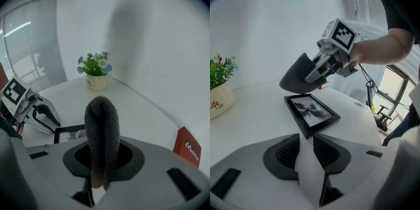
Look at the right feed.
Prompt: how far away is the cloth at (300, 78) from the camera in this shot
Give it in mm.
Response: 175 mm

Prompt: how far away is point (338, 131) from the camera in this shot
Give it in mm.
Response: 143 mm

Prompt: how far away is point (311, 131) from the camera in this shot
Give it in mm.
Response: 113 mm

Prompt: how far away is point (357, 116) from the camera in this shot
Give it in mm.
Response: 223 mm

Prompt: how far away is point (308, 90) from the camera in this shot
Give it in mm.
Response: 213 mm

Prompt: how far away is point (344, 138) from the camera in this shot
Give it in mm.
Response: 129 mm

Prompt: How far off is point (292, 140) from the cloth at (300, 78)? Give it in mm.
Response: 166 mm

Prompt: Do you think point (292, 140) or point (286, 52) is closer to the camera?
Response: Point (292, 140)

